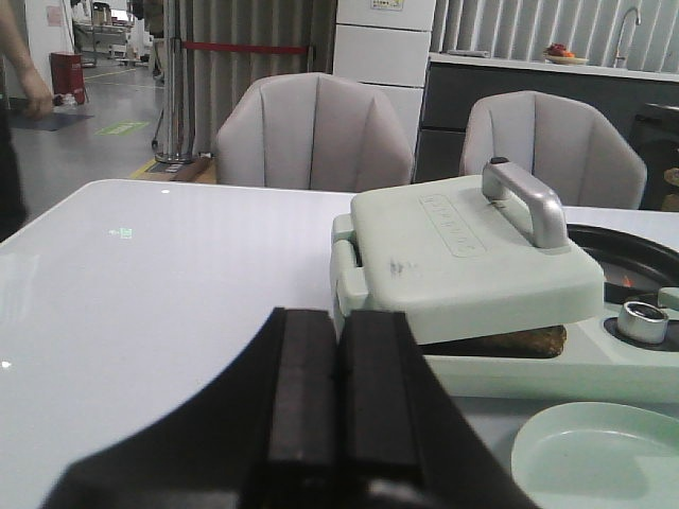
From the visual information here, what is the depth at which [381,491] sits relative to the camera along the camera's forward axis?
64mm

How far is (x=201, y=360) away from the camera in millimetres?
438

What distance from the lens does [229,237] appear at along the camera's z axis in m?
0.693

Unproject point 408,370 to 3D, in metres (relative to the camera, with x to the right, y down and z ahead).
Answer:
(0.012, 0.024, 0.090)

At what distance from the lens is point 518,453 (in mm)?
341

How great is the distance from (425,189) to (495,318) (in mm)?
218

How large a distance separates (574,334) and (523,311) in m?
0.082

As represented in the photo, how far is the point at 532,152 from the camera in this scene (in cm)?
140.7

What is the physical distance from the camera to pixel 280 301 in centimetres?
54.1

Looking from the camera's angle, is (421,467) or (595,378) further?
(595,378)

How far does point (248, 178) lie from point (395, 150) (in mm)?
370

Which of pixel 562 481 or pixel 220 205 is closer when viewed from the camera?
pixel 562 481

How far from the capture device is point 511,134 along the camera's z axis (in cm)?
138.0

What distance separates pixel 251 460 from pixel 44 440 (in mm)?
351

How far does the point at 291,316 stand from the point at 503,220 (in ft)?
1.243

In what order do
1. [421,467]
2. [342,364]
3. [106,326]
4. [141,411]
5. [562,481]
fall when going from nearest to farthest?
1. [421,467]
2. [342,364]
3. [562,481]
4. [141,411]
5. [106,326]

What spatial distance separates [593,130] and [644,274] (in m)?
0.936

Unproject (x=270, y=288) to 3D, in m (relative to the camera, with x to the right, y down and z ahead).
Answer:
(-0.076, 0.063, 0.564)

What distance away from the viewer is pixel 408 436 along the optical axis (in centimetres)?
7.3

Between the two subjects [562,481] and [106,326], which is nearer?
[562,481]

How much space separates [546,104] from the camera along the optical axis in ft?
4.610

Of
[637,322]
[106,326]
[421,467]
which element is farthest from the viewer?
[106,326]

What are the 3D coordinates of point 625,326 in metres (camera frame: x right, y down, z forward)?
(0.223, 0.074, 0.410)
